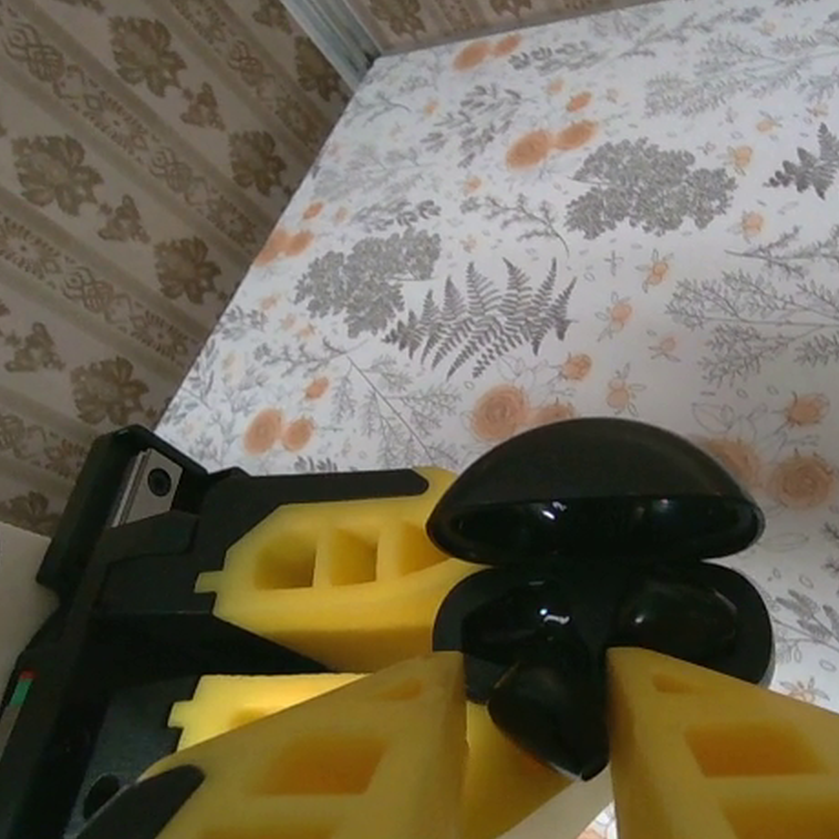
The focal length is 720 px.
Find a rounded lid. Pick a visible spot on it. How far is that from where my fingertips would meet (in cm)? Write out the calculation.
Where the fingertips would meet: at (536, 682), depth ≈ 9.3 cm
Rounded lid: at (584, 489), depth ≈ 9.3 cm
Forward = object depth - fingertip depth = 9.3 - 9.3 = 0.0 cm
Right of the fingertips ≈ 0.6 cm
Down from the fingertips ≈ -2.5 cm
Distance = √(forward² + right² + down²) = √(0.0² + 0.6² + (-2.5)²) = 2.6 cm
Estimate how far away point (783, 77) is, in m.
0.474
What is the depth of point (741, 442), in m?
0.367
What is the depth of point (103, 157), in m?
0.636
